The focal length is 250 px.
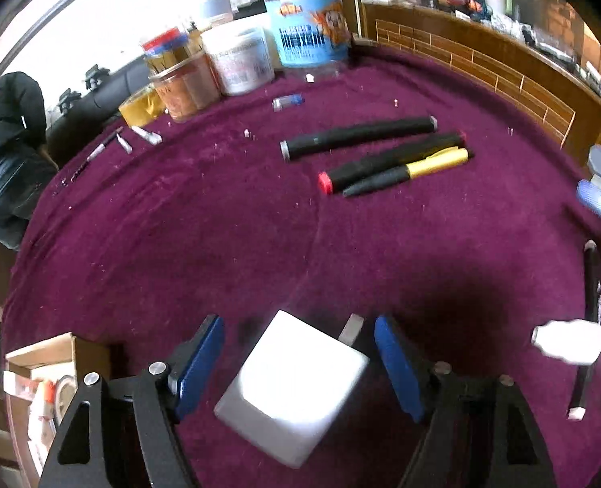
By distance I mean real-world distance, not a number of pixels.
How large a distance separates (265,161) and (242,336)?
0.140m

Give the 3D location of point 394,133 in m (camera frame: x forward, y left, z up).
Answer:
(0.186, -0.081, 0.096)

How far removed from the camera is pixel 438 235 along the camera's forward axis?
13.8 cm

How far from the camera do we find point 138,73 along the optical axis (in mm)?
799

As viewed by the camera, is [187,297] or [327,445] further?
[187,297]

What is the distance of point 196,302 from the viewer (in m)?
0.140

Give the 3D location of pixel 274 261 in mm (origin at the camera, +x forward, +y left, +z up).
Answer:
(147, 15, -10)

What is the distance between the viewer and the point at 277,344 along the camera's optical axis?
0.098 m

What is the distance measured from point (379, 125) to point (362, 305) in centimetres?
14.9

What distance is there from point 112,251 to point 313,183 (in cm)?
18.8

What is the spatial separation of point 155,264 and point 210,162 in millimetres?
108

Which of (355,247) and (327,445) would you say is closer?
(327,445)

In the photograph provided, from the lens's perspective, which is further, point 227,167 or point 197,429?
point 227,167

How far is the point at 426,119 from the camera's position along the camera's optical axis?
18.3 cm

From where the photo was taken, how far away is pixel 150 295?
5.82 inches

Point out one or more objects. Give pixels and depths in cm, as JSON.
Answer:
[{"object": "black marker", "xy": [357, 138], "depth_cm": 18.6}, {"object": "white block", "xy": [296, 388], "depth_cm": 8.7}, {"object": "red-capped marker", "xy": [392, 161], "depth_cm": 16.2}, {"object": "yellow-banded pen", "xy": [409, 174], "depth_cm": 16.1}]

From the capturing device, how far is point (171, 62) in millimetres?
211

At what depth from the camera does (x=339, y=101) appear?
0.236 m
